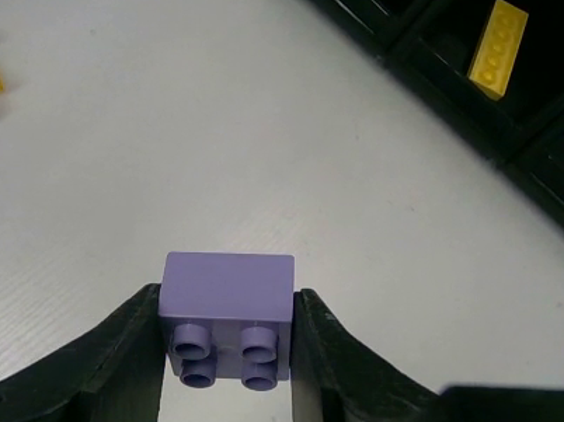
What's the distance to the lilac brick at (226, 304) from the camera position?
A. 8 inches
B. 5 inches
Answer:
B
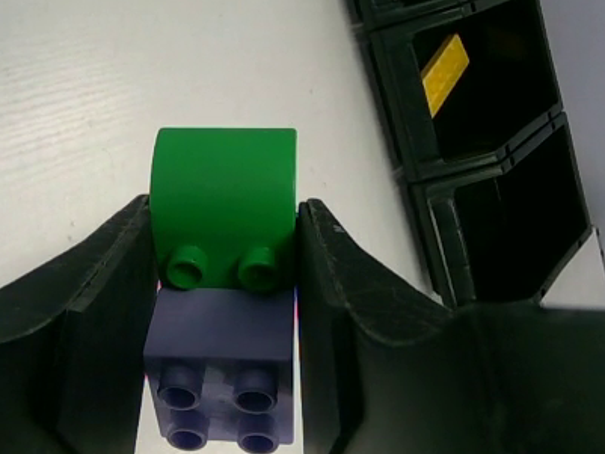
What's the distance to the attached green brick at (222, 183) from the camera position?
A. 5 inches
B. 3 inches
C. 2 inches
D. 8 inches
Answer:
A
